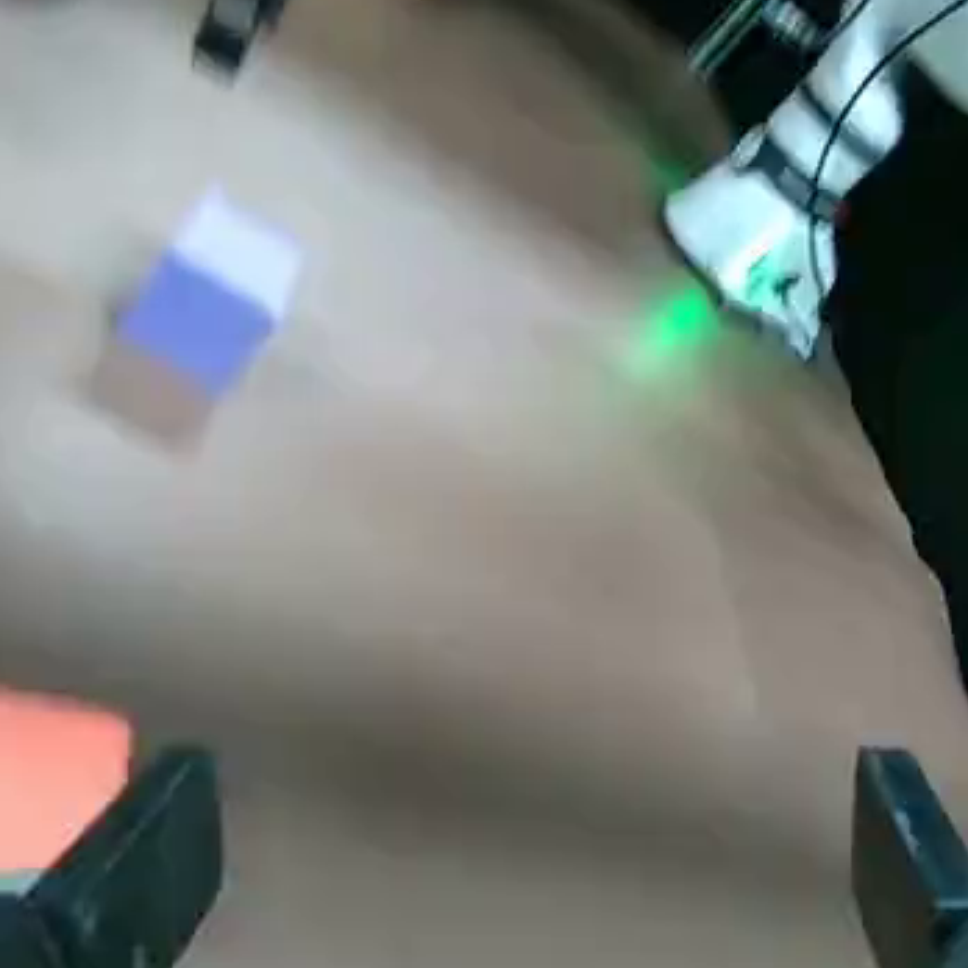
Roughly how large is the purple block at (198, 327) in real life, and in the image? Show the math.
Physical span ≈ 5.9 cm
Opposite edges: (141, 292), (250, 360)
Apparent span = √((250 - 141)² + (360 - 292)²) = 128 px
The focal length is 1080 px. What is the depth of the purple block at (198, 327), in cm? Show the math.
Distance = focal length × physical span / apparent span = 1080 × 5.9 / 128 = 49.8 cm
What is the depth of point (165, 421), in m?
0.513
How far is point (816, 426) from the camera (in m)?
1.062
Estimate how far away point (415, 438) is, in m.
0.634
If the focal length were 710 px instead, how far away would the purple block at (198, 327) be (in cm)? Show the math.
Distance = focal length × physical span / apparent span = 710 × 5.9 / 128 = 32.7 cm
